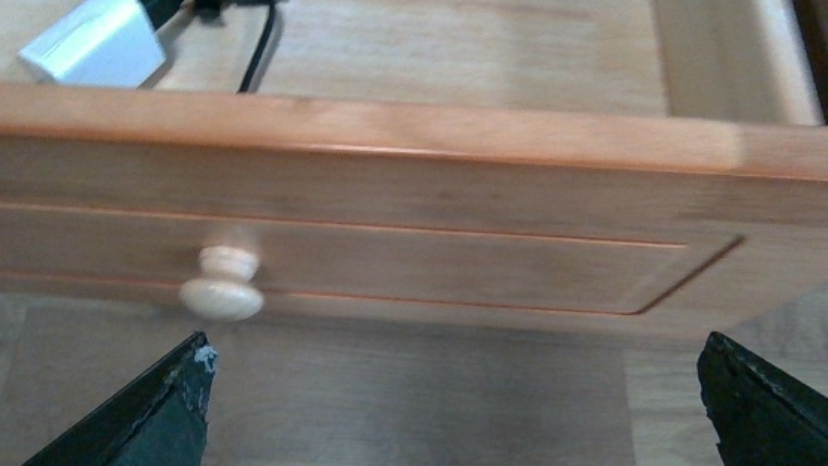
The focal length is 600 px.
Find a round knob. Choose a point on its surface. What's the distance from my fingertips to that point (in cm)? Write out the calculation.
Where the fingertips would meet: at (442, 348), depth ≈ 10.0 cm
Round knob: at (220, 293), depth ≈ 18.2 cm
Ahead = object depth − fingertip depth = 18.2 − 10.0 = 8.2 cm
Right of the fingertips ≈ -6.2 cm
Down from the fingertips ≈ 0.2 cm
Distance = √(ahead² + right² + down²) = √(8.2² + (-6.2)² + 0.2²) = 10.3 cm
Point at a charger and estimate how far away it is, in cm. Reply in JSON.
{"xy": [103, 44], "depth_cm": 23.7}
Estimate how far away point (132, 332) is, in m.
0.518
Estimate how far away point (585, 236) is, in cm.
16.0
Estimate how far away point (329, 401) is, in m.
0.494
